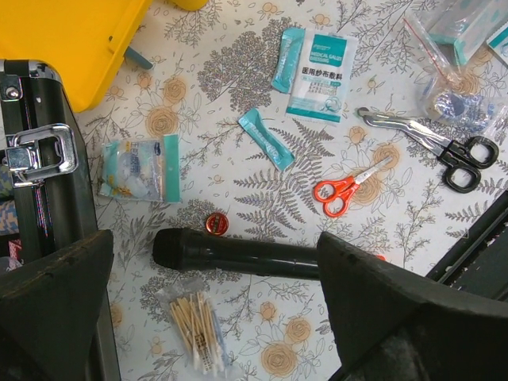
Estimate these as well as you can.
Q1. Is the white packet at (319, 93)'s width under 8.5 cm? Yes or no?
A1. yes

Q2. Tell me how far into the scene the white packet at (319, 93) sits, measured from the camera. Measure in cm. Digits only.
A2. 37.7

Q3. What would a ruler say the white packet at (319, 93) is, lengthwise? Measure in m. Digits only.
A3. 0.095

